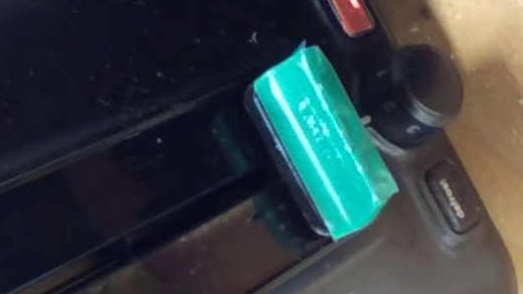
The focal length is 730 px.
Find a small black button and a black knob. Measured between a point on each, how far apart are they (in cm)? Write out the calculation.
Small black button: pixel (449, 187), depth ≈ 28.8 cm
Black knob: pixel (419, 92), depth ≈ 26.6 cm
Gap across the image ≈ 3.6 cm
Depth gap = 28.8 − 26.6 = 2.2 cm
Distance = √(gap across the image² + depth gap²) = √(3.6² + 2.2²) = 4.2 cm
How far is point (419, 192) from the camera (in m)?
0.28
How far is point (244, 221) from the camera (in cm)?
23.7
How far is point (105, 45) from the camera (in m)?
0.23
